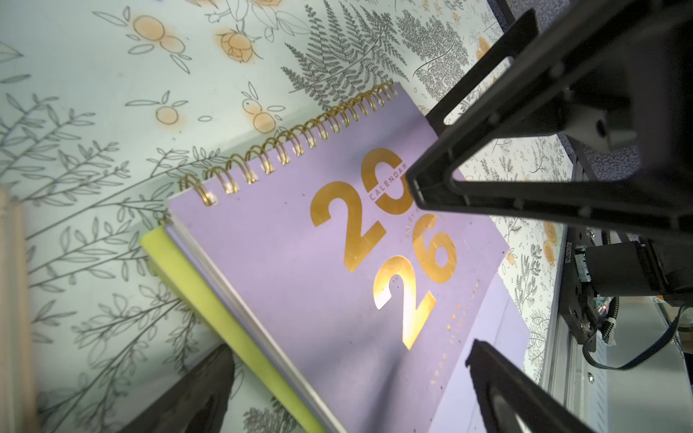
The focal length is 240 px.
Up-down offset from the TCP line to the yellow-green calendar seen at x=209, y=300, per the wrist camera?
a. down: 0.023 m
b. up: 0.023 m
b
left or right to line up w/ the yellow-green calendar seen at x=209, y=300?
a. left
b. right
a
